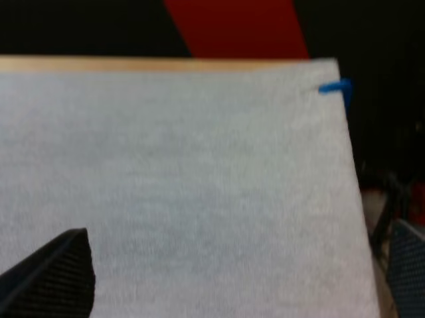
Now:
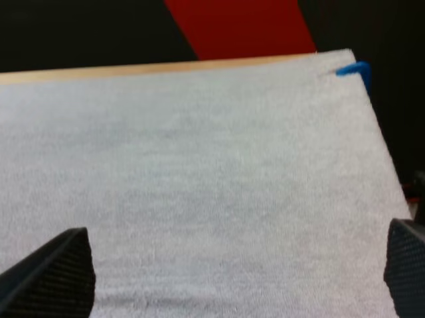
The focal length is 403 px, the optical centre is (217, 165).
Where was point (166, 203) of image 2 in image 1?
[147, 235]
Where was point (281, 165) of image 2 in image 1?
[259, 198]
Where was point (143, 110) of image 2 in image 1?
[125, 119]
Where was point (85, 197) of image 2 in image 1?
[68, 222]
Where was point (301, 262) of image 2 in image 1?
[270, 308]
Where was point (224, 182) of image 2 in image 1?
[203, 214]
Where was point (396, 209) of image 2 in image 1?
[359, 256]
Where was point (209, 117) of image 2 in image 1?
[191, 134]
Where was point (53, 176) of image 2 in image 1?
[35, 195]
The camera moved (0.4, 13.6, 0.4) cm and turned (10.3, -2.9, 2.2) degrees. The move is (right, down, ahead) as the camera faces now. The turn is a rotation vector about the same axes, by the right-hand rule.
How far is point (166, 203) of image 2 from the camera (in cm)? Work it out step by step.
Match in image 1: (147, 235)
Lens distortion: small
Corrected for the turn = (147, 235) rotated by (-10.3, 2.9, -2.2) degrees = (169, 314)
Disparity in y = 314 - 203 = 111 px
Pixels from centre = 314 - 165 = 149 px
Depth = (focal length · move down - pixels from centre · move ahead) / disparity = (403 · 13.6 - 149 · 0.4) / 111 = (5480.8 - 59.6) / 111 = 5421.2 / 111 = 48.8 cm
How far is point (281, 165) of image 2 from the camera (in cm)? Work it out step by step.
Match in image 1: (259, 198)
Lens distortion: small
Corrected for the turn = (259, 198) rotated by (-10.3, 2.9, -2.2) degrees = (284, 271)
Disparity in y = 271 - 165 = 106 px
Pixels from centre = 271 - 165 = 106 px
Depth = (focal length · move down - pixels from centre · move ahead) / disparity = (403 · 13.6 - 106 · 0.4) / 106 = (5480.8 - 42.4) / 106 = 5438.4 / 106 = 51.3 cm
